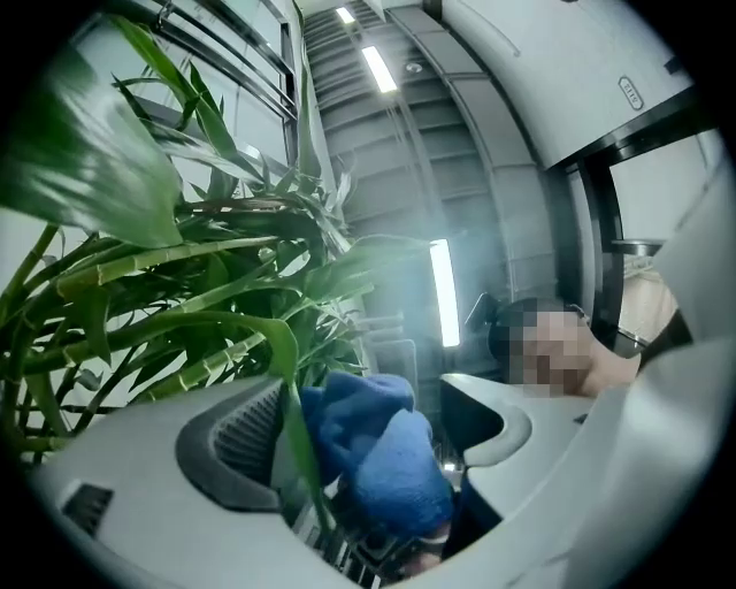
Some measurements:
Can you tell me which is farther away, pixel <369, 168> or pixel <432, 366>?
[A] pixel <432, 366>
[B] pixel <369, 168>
A
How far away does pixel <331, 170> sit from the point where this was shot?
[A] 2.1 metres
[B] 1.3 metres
A
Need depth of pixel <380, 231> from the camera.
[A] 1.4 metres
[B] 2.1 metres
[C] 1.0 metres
B
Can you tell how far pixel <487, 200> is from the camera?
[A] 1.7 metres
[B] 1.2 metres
A
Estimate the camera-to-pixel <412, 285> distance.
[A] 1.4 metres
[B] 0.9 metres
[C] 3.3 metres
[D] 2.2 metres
D
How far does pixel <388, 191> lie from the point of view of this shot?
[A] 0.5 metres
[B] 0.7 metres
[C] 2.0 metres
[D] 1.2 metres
C
